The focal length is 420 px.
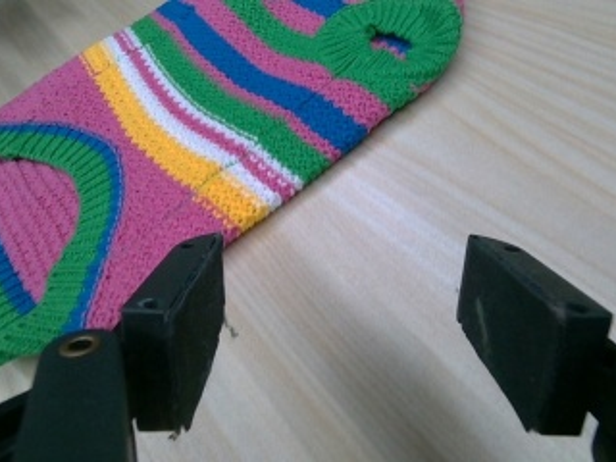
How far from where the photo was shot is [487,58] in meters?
0.19

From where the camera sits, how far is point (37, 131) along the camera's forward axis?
0.21m

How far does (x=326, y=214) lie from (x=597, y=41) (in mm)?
139

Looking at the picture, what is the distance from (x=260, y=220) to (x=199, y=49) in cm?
10.6

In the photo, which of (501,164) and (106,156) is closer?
(501,164)

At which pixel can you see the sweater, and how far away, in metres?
(183, 124), 0.191 metres

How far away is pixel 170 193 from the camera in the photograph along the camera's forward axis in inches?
6.76

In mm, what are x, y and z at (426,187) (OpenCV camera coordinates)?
(45, -17, 162)

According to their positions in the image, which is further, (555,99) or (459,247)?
(555,99)

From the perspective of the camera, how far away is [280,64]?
199 mm

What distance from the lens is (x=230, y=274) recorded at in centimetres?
16.0

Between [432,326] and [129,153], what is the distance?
14.9 centimetres

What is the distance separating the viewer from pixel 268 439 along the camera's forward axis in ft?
0.43

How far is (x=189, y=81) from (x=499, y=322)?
0.18 metres

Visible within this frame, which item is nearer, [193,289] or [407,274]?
[193,289]

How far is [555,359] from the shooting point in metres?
0.07

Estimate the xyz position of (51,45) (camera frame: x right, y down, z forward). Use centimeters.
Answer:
(-16.3, -11.8, 26.0)

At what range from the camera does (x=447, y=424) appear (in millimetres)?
124
